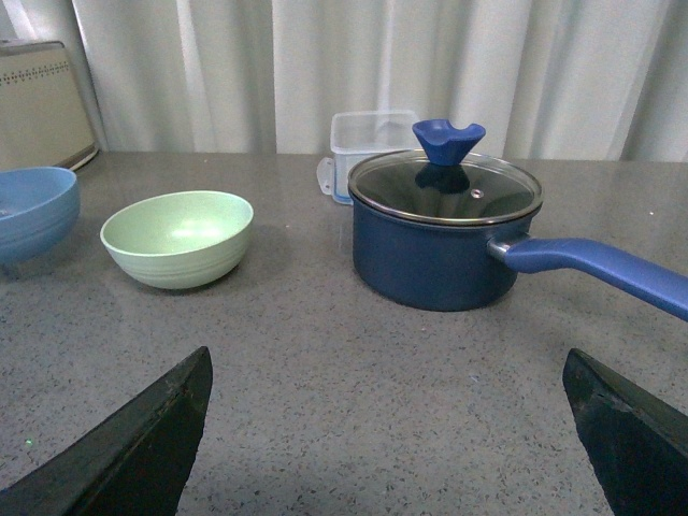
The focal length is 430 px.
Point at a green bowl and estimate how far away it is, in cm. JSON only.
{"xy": [183, 239], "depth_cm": 44.4}
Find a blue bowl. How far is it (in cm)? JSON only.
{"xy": [46, 217], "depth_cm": 37.1}
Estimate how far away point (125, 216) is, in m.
0.405
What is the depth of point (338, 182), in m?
0.548
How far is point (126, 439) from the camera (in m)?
0.069
